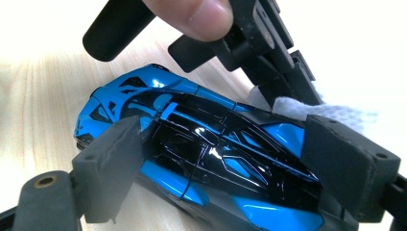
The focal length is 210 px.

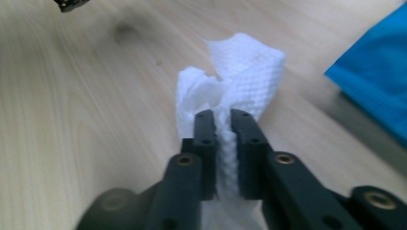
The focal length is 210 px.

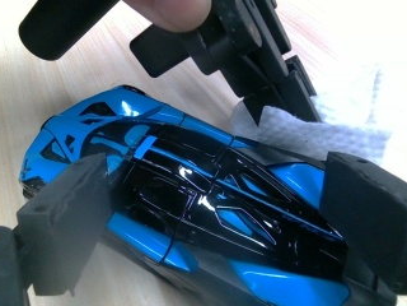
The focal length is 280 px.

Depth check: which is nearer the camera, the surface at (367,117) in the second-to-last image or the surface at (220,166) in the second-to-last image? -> The surface at (220,166) in the second-to-last image is nearer the lens.
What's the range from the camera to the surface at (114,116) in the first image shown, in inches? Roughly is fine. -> 5 inches or so.
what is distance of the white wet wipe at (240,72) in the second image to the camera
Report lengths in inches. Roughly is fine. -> The white wet wipe at (240,72) in the second image sits about 6 inches away.
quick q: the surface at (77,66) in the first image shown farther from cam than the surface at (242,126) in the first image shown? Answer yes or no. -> Yes
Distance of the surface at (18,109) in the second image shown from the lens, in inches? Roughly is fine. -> Around 7 inches.
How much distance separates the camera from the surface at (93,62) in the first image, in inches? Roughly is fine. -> The camera is 7 inches from the surface at (93,62) in the first image.
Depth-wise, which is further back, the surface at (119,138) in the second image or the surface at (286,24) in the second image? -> I'd go with the surface at (286,24) in the second image.
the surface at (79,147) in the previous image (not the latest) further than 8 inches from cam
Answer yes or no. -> No
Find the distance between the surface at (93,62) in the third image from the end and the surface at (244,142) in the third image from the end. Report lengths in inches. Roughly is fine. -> About 6 inches, straight-line.
